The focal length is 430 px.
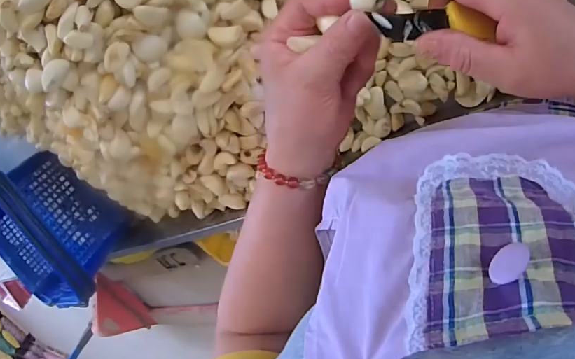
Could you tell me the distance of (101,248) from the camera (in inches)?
24.02

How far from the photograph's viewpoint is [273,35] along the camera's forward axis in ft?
0.858

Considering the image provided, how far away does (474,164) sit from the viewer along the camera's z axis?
23.8 cm

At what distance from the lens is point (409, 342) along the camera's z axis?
6.01 inches

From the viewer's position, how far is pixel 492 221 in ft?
0.603

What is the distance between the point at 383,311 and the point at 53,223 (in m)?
0.530

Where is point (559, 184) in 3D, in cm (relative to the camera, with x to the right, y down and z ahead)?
(14.8, 0.7, 20.2)

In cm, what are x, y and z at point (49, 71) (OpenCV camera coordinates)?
(-21.3, -8.7, 33.0)

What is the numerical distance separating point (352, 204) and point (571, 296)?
0.126m

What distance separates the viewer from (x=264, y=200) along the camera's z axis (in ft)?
1.053

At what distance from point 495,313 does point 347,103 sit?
0.602ft

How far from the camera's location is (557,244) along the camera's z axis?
0.157m

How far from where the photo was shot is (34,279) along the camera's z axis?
0.761 m

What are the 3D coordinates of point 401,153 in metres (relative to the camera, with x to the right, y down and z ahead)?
(0.073, -0.017, 0.271)

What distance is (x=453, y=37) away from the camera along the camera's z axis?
0.207 m
